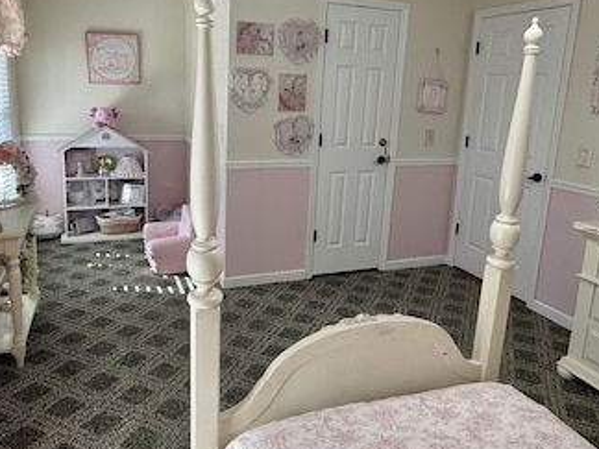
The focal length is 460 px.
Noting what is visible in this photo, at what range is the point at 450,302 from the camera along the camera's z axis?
3388 mm

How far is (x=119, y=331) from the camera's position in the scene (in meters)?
2.75

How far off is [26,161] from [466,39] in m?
3.27

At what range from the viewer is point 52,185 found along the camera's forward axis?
169 inches

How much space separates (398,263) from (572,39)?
2018 millimetres

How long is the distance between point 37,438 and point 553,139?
3.27 m

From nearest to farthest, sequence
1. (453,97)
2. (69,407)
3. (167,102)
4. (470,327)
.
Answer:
(69,407), (470,327), (453,97), (167,102)

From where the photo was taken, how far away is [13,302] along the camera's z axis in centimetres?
226

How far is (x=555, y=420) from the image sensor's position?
4.50 feet

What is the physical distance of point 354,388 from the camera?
1453mm

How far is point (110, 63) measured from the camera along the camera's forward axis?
13.7 ft

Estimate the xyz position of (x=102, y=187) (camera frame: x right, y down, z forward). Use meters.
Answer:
(-1.87, -0.37, 4.28)

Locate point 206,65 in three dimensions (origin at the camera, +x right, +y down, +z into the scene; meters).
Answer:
(-0.24, -0.40, 1.11)

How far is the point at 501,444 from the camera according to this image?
1263mm

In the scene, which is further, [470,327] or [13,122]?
[13,122]

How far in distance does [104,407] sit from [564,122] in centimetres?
308

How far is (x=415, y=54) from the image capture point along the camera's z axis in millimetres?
3458

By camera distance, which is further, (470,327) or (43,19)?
(43,19)

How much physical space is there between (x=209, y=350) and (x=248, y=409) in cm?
22

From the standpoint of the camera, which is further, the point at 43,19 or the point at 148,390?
the point at 43,19

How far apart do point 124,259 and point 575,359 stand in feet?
10.4

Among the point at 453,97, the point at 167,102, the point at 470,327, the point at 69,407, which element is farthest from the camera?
the point at 167,102

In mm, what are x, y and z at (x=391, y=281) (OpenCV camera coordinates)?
(701, 418, 3687)
